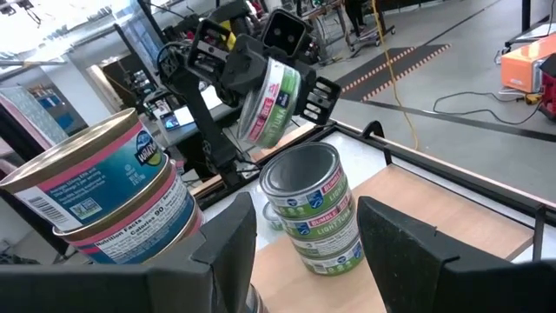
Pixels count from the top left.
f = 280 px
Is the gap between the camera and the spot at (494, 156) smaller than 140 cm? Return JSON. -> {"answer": false}
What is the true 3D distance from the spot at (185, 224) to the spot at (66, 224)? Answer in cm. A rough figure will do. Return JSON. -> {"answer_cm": 7}
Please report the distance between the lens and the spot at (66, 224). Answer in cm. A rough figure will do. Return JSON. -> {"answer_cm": 16}
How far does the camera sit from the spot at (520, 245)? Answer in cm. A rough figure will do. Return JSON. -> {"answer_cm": 26}
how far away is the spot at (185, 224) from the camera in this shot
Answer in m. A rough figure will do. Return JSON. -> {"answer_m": 0.20}
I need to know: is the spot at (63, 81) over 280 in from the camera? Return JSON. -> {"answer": false}
